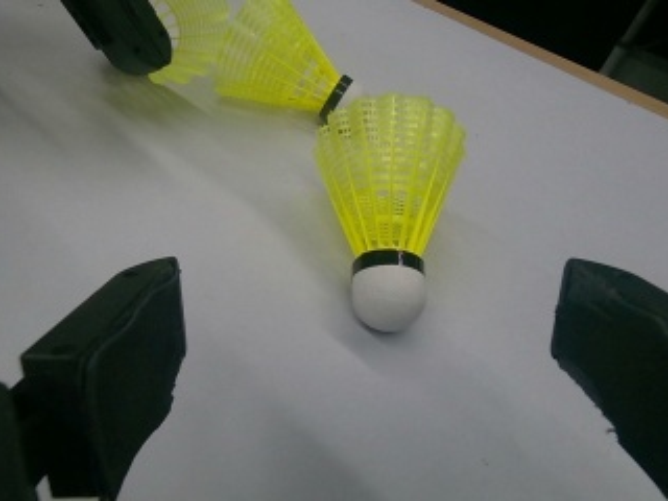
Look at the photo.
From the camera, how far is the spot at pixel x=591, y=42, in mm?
Roughly 1436mm.
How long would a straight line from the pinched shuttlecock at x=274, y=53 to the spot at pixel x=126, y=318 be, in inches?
Roughly 7.9in in a straight line.
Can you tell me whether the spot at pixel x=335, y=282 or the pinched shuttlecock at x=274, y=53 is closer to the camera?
Pretty sure it's the spot at pixel x=335, y=282.
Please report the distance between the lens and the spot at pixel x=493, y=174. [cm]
25.3cm from the camera.
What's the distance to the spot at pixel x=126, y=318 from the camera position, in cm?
About 7.1cm.
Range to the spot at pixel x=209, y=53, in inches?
9.2in.
